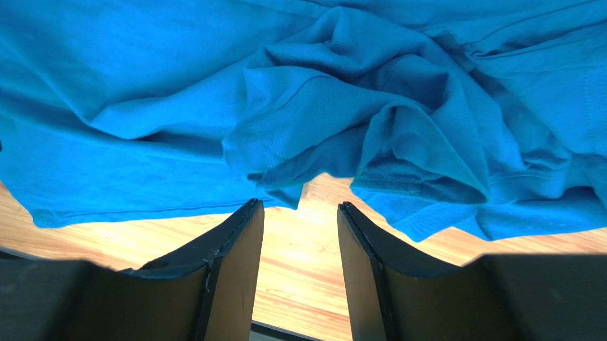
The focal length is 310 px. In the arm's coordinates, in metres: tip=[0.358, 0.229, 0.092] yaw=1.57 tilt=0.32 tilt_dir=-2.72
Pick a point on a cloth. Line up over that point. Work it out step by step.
Cloth: pixel (184, 104)
Where the gripper would land: (302, 183)
Error right in the picture ≈ -0.083 m
Error up in the picture ≈ 0.023 m
Picture right, in the arm's axes = (cos(yaw), sin(yaw)) = (cos(1.57), sin(1.57)) = (0.001, 1.000)
Picture up, in the arm's axes = (-sin(yaw), cos(yaw)) = (-1.000, 0.001)
Move = error right · picture right + error up · picture up = -0.083 · (0.001, 1.000) + 0.023 · (-1.000, 0.001) = (-0.023, -0.083) m
Target = tip + move = (0.358, 0.229) + (-0.023, -0.083) = (0.335, 0.146) m
Distance to move = √((-0.023)² + (-0.083)²) = 0.086 m
Lined up before the move (within 0.02 m)? 0.086 ≥ 0.02, so no
